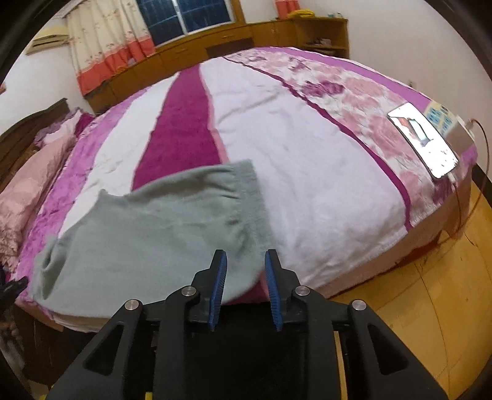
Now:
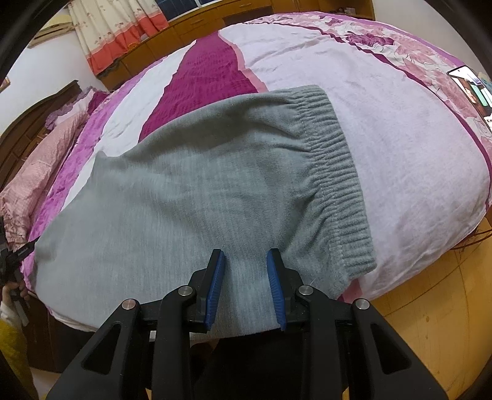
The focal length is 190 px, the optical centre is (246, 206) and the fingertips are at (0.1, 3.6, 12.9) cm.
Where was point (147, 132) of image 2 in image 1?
[141, 180]
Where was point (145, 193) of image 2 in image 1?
[141, 224]
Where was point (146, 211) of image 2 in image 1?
[140, 236]
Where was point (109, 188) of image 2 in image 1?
[112, 218]
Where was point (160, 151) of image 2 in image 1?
[153, 197]
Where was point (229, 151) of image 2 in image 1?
[195, 199]
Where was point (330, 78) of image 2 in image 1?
[270, 142]
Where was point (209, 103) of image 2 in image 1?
[185, 167]
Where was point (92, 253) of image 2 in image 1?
[98, 265]
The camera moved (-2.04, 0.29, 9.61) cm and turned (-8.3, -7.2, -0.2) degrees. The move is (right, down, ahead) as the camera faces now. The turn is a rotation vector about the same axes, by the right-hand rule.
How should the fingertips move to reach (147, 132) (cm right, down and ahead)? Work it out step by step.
Same point in image 1: (141, 180)
Lens distortion: too large to triangulate
Depth by eye ≈ 22.9 cm
Right of the camera ≈ -14.1 cm
Down from the camera ≈ -10.5 cm
From the fingertips = (right, down, depth) − fingertips = (-14.1, -10.5, 22.9) − (0.1, 3.6, 12.9) = (-14.2, -14.1, 10.0) cm
Is that point where the fingertips would close? no
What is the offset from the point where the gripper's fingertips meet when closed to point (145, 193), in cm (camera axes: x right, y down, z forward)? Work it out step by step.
Same point in image 1: (141, 224)
Lens distortion: too large to triangulate
Depth by eye ≈ 15.0 cm
Right of the camera ≈ -8.9 cm
Down from the camera ≈ -1.2 cm
From the fingertips = (right, down, depth) − fingertips = (-8.9, -1.2, 15.0) − (0.1, 3.6, 12.9) = (-9.0, -4.8, 2.1) cm
Is that point where the fingertips would close? no
